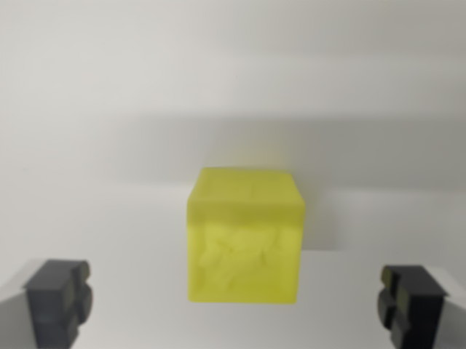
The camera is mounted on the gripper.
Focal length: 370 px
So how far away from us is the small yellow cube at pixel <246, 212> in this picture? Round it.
Roughly 17 cm.
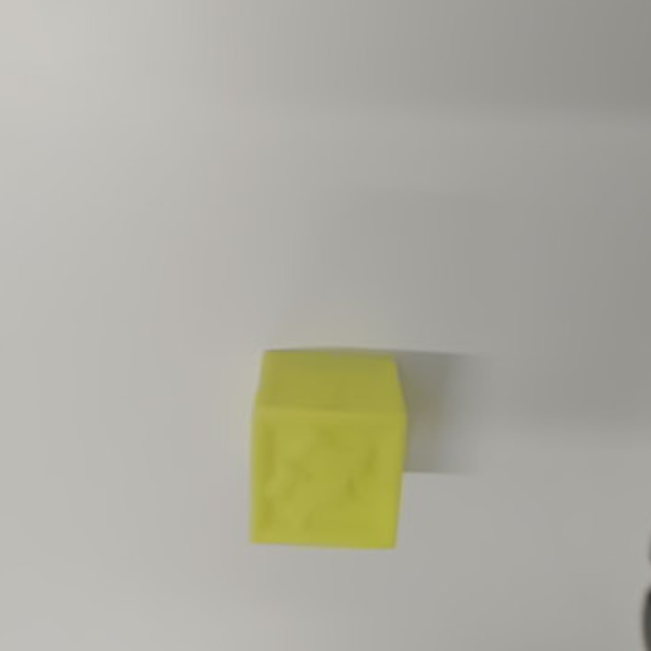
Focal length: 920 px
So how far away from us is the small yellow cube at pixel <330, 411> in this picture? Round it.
Roughly 33 cm.
